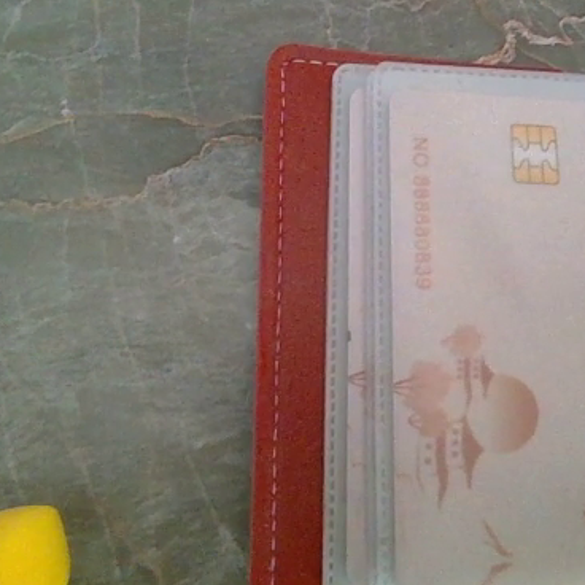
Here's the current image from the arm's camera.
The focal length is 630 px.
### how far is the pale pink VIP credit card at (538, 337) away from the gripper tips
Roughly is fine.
approx 4cm

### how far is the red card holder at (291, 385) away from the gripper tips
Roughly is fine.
approx 3cm

